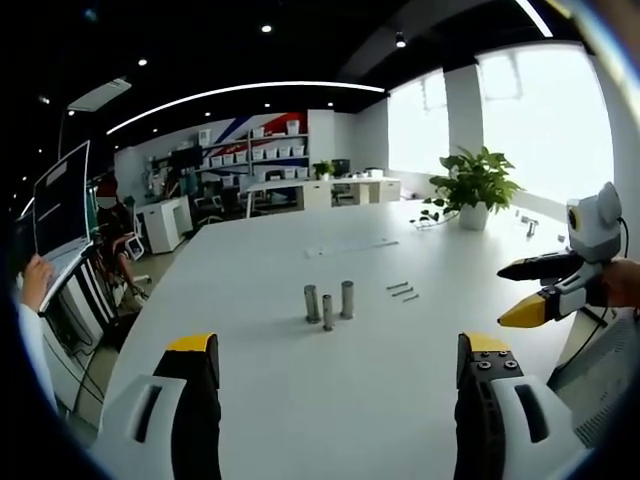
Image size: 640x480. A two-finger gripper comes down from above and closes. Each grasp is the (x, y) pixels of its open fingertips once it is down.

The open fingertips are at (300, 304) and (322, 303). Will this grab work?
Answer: Yes

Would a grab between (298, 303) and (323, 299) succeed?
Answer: Yes

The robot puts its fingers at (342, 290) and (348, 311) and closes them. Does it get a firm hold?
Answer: Yes

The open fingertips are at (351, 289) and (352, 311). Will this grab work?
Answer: Yes

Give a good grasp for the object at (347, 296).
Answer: [[336, 299], [359, 299]]

